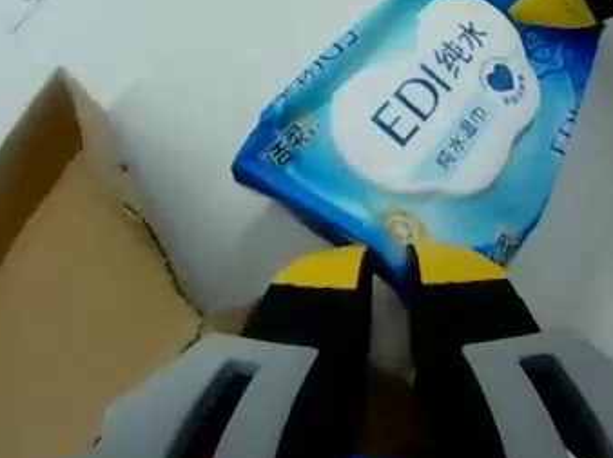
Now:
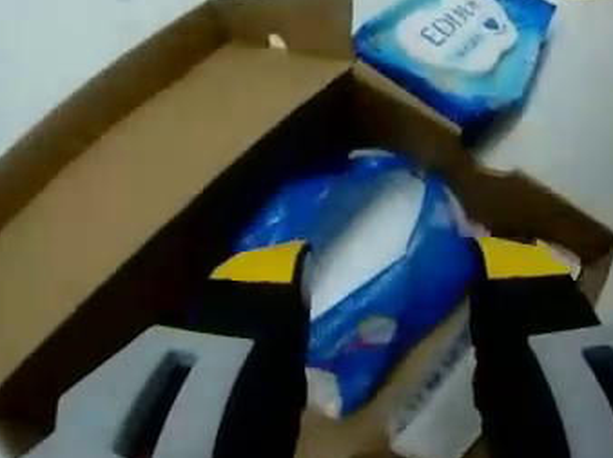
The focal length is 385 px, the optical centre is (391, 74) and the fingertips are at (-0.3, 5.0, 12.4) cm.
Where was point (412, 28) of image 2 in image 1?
[360, 105]
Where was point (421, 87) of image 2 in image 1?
[362, 243]
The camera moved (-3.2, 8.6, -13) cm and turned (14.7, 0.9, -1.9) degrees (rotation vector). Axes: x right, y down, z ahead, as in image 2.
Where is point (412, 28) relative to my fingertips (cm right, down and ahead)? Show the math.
In image 1: (360, 105)
Lens distortion: small
Corrected for the turn = (360, 105) rotated by (-14.7, -0.9, 1.9) degrees = (349, 208)
Parallax in y = 208 - 28 = 180 px
Pixels from centre = 208 - 74 = 134 px
Depth = (focal length · move down - pixels from centre · move ahead) / parallax = (385 · 8.6 - 134 · (-13)) / 180 = (3311 - (-1742)) / 180 = 5053 / 180 = 28.1 cm
Right of the camera = (x - centre x) · depth / focal length = (412 - 391) · 28.1 / 385 = 1.5 cm
Down from the camera = (y - centre y) · depth / focal length = (28 - 74) · 28.1 / 385 = -3.4 cm
Offset = (right, down, depth) - fingertips = (1.5, -3.4, 28.1) - (-0.3, 5.0, 12.4) = (1.8, -8.4, 15.7) cm
Would the fingertips close on that exact spot? no
